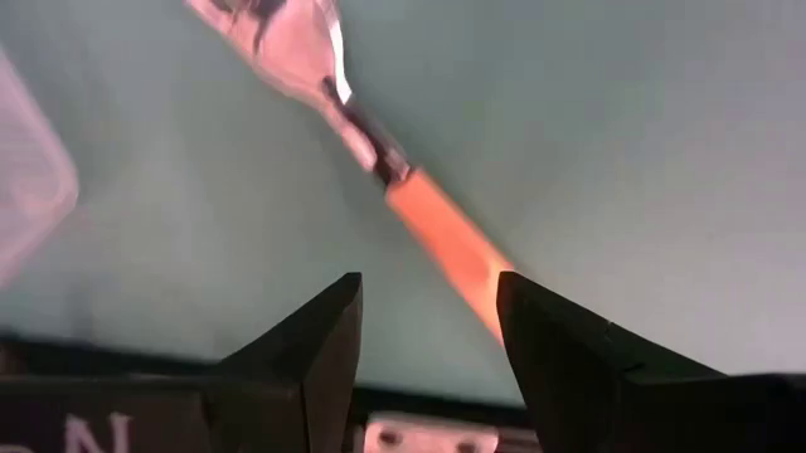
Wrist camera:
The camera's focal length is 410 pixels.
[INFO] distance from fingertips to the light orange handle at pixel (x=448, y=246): 2 cm.
